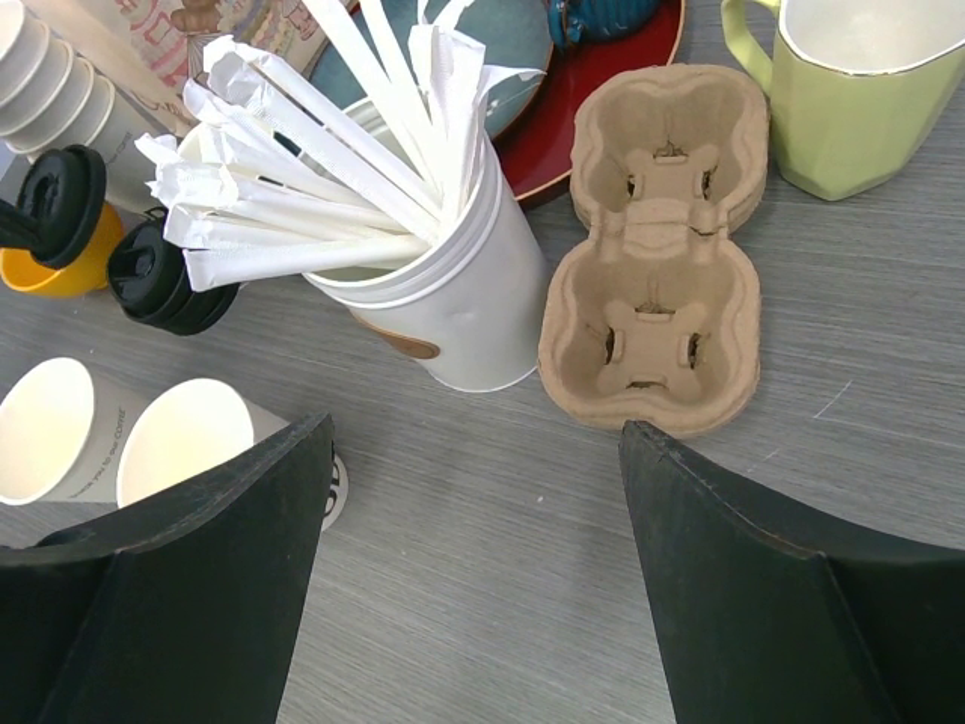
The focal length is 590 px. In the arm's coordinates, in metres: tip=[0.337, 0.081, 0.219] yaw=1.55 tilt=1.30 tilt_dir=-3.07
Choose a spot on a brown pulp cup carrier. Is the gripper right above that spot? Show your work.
Brown pulp cup carrier: at (652, 323)
Where the gripper would land: (600, 533)
Gap right in the picture ~ 0.042 m
Gap up in the picture ~ 0.111 m
Picture right, in the arm's axes = (cos(yaw), sin(yaw)) = (cos(1.55), sin(1.55)) = (0.021, 1.000)
Picture up, in the arm's axes = (-sin(yaw), cos(yaw)) = (-1.000, 0.021)
Move = gap right * picture right + gap up * picture up = 0.042 * (0.021, 1.000) + 0.111 * (-1.000, 0.021) = (-0.110, 0.044) m
Target = tip + move = (0.337, 0.081) + (-0.110, 0.044) = (0.227, 0.125) m
Length of the move = sqrt((-0.110)**2 + 0.044**2) = 0.118 m
Lined up (within 0.02 m)? 0.118 >= 0.02, so no
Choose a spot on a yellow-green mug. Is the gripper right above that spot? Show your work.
Yellow-green mug: at (863, 76)
Where the gripper would land: (600, 533)
Gap right in the picture ~ 0.144 m
Gap up in the picture ~ 0.169 m
Picture right, in the arm's axes = (cos(yaw), sin(yaw)) = (cos(1.55), sin(1.55)) = (0.021, 1.000)
Picture up, in the arm's axes = (-sin(yaw), cos(yaw)) = (-1.000, 0.021)
Move = gap right * picture right + gap up * picture up = 0.144 * (0.021, 1.000) + 0.169 * (-1.000, 0.021) = (-0.166, 0.148) m
Target = tip + move = (0.337, 0.081) + (-0.166, 0.148) = (0.171, 0.229) m
Length of the move = sqrt((-0.166)**2 + 0.148**2) = 0.222 m
Lined up (within 0.02 m)? 0.222 >= 0.02, so no
